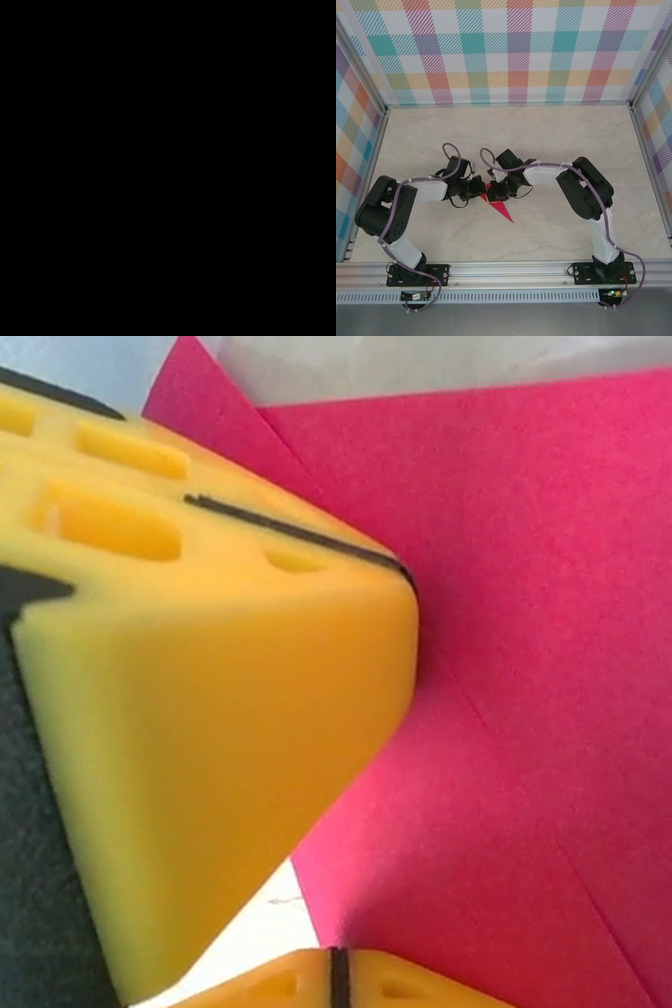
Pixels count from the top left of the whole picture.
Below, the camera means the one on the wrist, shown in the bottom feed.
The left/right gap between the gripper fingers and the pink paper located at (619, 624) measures 2.2cm right.
